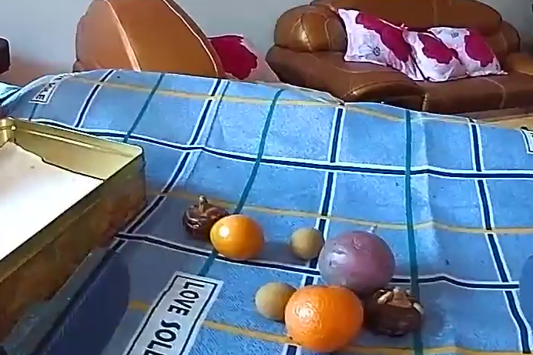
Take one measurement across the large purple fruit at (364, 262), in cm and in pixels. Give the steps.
True size ~ 5.1 cm
Endpoints: (322, 249), (393, 271)
Size in the image = sqrt((393 - 322)**2 + (271 - 249)**2) = 74 px
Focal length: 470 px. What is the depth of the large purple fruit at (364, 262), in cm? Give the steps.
Distance from the camera = focal length * true size / size in the image = 470 * 5.1 / 74 = 32.4 cm
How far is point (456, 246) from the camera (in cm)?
38.7
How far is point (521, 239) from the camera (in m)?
0.40
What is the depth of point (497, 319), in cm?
29.7
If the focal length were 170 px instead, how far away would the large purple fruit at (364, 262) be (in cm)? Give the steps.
Distance from the camera = focal length * true size / size in the image = 170 * 5.1 / 74 = 11.7 cm
